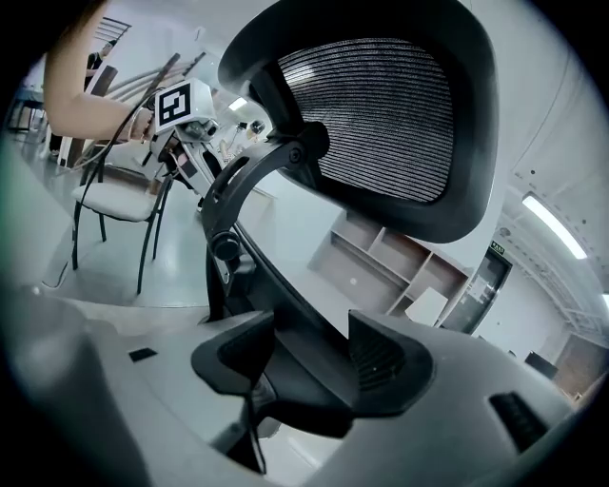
(1) From where the camera stands, is the spot at pixel [400, 262] or the spot at pixel [288, 195] closer?
Solution: the spot at pixel [400, 262]
(2) How much farther from the camera is the spot at pixel [357, 239] than the spot at pixel [194, 144]?
Solution: 32.8 inches
(3) Given the spot at pixel [428, 261] and the spot at pixel [310, 201], return the one farther from the camera.
Solution: the spot at pixel [310, 201]
(4) How far away from the viewer does the spot at pixel [294, 226] sit?
Solution: 54.2 inches
(5) I need the actual distance from the spot at pixel [194, 144] to the spot at pixel [428, 261], not the on-screen one.
Solution: 40.8 inches
